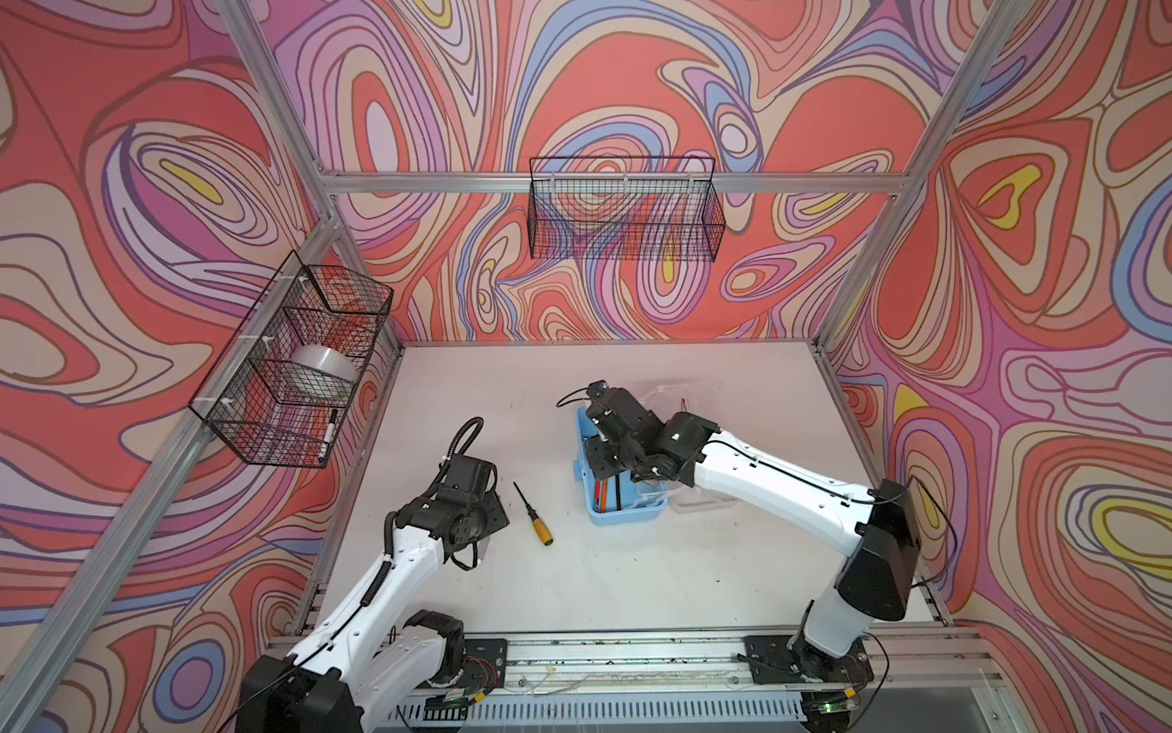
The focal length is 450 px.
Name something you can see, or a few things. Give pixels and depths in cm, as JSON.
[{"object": "yellow handled screwdriver", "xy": [544, 534], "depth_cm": 88.1}]
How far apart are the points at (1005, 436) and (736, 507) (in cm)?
45.7
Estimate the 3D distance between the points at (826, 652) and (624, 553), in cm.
36.5
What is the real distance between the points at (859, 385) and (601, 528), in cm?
74.3
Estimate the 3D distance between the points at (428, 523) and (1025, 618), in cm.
90.2
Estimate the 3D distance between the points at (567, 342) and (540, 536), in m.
0.573
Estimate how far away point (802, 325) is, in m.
1.263
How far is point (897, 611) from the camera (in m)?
0.454
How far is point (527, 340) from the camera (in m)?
1.278
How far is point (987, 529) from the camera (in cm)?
75.1
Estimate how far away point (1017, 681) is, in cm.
70.7
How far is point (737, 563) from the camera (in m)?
0.862
